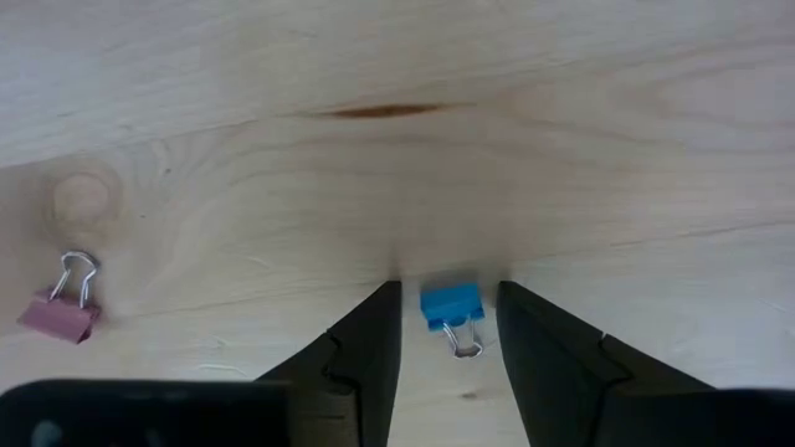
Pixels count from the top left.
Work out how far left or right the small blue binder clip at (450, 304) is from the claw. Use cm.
0.3 centimetres right
